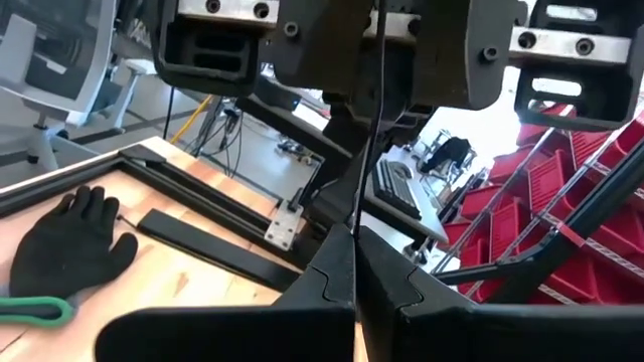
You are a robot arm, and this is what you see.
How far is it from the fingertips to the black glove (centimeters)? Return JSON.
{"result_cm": 41.2}
